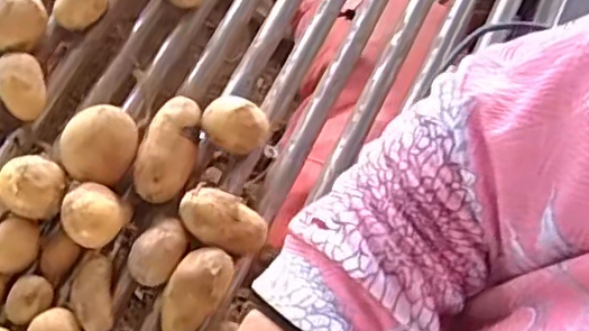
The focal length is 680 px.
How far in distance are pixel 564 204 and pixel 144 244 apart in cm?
26.2

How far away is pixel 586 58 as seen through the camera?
0.262m

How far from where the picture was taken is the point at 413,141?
317 millimetres

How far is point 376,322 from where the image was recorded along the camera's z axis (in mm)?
303

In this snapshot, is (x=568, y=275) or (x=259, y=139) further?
(x=259, y=139)

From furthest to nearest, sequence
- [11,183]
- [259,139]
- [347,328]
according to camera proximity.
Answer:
[259,139], [11,183], [347,328]

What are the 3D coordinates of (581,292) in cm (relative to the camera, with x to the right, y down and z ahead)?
(9.7, 4.4, 25.9)

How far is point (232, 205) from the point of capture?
452 mm

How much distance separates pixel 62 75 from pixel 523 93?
1.157ft

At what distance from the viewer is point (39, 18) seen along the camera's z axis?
0.485 m

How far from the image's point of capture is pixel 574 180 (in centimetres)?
25.5

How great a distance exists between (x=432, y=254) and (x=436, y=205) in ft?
0.068

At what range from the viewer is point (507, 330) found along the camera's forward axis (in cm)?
29.0

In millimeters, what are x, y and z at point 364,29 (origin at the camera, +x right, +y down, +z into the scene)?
(53, -109, 563)

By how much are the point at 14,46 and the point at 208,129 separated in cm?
16.3

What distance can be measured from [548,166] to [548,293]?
1.91 inches

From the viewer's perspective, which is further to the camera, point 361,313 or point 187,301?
point 187,301

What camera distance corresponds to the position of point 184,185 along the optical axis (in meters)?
0.465

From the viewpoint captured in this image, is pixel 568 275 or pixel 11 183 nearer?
pixel 568 275

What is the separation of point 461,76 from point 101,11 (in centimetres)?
30.3

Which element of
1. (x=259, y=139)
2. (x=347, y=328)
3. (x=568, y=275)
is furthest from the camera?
(x=259, y=139)

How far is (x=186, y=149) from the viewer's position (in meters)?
0.466

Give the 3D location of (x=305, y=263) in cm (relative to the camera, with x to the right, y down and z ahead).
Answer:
(0.3, 4.4, 31.5)
